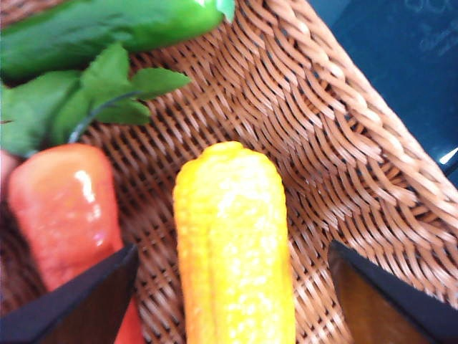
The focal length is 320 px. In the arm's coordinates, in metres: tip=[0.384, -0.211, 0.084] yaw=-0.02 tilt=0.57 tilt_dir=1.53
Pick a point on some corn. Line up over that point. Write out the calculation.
Corn: at (230, 204)
Spot straight below the gripper: (237, 250)
Error right in the image ≈ -0.002 m
Error up in the image ≈ 0.017 m
Image right, in the arm's axes = (cos(yaw), sin(yaw)) = (cos(-0.02), sin(-0.02)) = (1.000, -0.020)
Image up, in the arm's axes = (-sin(yaw), cos(yaw)) = (0.020, 1.000)
Move = error right × image right + error up × image up = -0.002 × (1.000, -0.020) + 0.017 × (0.020, 1.000) = (-0.002, 0.017) m
New position = tip + move = (0.384, -0.211) + (-0.002, 0.017) = (0.382, -0.194) m
Length of the move = √((-0.002)² + 0.017²) = 0.017 m
Lined up already (within 0.02 m)? 0.017 < 0.02, so yes
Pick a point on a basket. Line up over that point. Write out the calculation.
Basket: at (275, 87)
Spot straight below the gripper: (237, 250)
Error right in the image ≈ 0.020 m
Error up in the image ≈ 0.075 m
Image right, in the arm's axes = (cos(yaw), sin(yaw)) = (cos(-0.02), sin(-0.02)) = (1.000, -0.020)
Image up, in the arm's axes = (-sin(yaw), cos(yaw)) = (0.020, 1.000)
Move = error right × image right + error up × image up = 0.020 × (1.000, -0.020) + 0.075 × (0.020, 1.000) = (0.022, 0.075) m
New position = tip + move = (0.384, -0.211) + (0.022, 0.075) = (0.406, -0.136) m
Length of the move = √(0.022² + 0.075²) = 0.078 m
Lined up already (within 0.02 m)? 0.078 ≥ 0.02, so no
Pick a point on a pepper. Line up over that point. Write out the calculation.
Pepper: at (61, 191)
Spot straight below the gripper: (237, 250)
Error right in the image ≈ -0.068 m
Error up in the image ≈ 0.024 m
Image right, in the arm's axes = (cos(yaw), sin(yaw)) = (cos(-0.02), sin(-0.02)) = (1.000, -0.020)
Image up, in the arm's axes = (-sin(yaw), cos(yaw)) = (0.020, 1.000)
Move = error right × image right + error up × image up = -0.068 × (1.000, -0.020) + 0.024 × (0.020, 1.000) = (-0.068, 0.025) m
New position = tip + move = (0.384, -0.211) + (-0.068, 0.025) = (0.316, -0.186) m
Length of the move = √((-0.068)² + 0.025²) = 0.072 m
Lined up already (within 0.02 m)? 0.072 ≥ 0.02, so no
